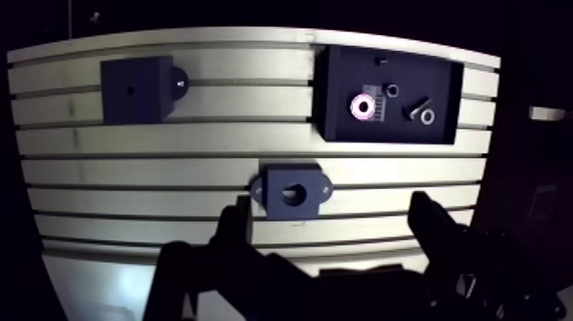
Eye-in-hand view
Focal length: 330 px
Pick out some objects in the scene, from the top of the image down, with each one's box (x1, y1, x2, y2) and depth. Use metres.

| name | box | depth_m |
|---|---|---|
| dark block with hole | [313, 46, 463, 144] | 0.426 |
| dark block with hole | [101, 56, 174, 125] | 0.343 |
| white ring | [350, 93, 375, 121] | 0.431 |
| dark plastic block | [251, 164, 333, 220] | 0.452 |

